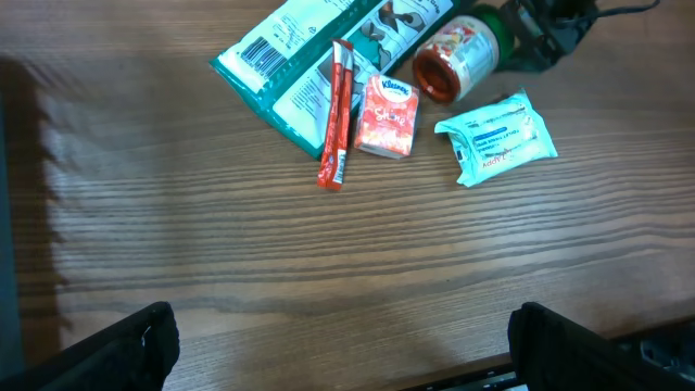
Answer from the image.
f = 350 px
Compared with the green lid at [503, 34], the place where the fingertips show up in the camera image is lower.
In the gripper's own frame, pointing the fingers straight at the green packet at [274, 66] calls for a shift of 2.9 inches left and 1.4 inches up.
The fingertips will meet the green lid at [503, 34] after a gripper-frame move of 5.8 inches right, 2.5 inches up and 11.7 inches forward.
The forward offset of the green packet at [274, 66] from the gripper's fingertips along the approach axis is 11.6 inches.
